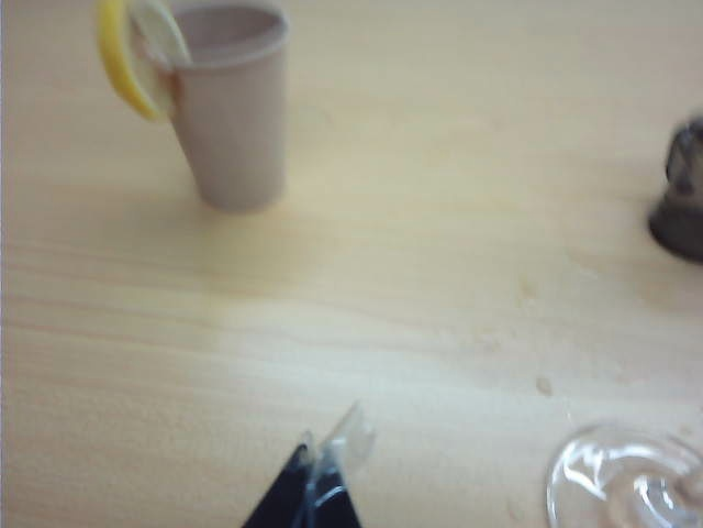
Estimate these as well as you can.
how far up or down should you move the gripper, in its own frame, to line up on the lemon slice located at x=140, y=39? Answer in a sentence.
The up/down move of the end effector in its own frame that lines it up with the lemon slice located at x=140, y=39 is 60 mm up.
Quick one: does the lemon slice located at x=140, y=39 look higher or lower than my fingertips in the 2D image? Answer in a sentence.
In the 2D image, the lemon slice located at x=140, y=39 appears higher than the fingertips.
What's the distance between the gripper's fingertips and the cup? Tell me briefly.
Distance from the fingertips to the cup: 196 mm.
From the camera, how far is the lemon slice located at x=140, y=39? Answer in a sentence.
In camera coordinates, the lemon slice located at x=140, y=39 has a depth of 213 mm.
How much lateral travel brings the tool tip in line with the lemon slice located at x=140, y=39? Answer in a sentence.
In the left-right direction, the lemon slice located at x=140, y=39 is displaced from the claw by 86 mm left.
